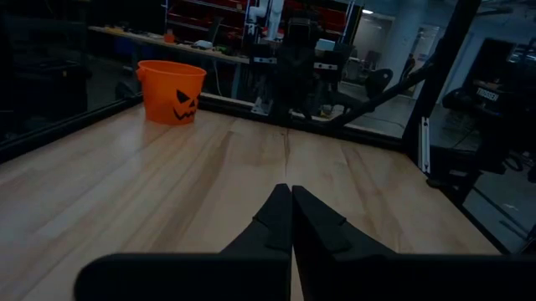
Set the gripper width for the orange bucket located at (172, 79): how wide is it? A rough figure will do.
~115 millimetres
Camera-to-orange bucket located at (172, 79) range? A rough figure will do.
~555 millimetres
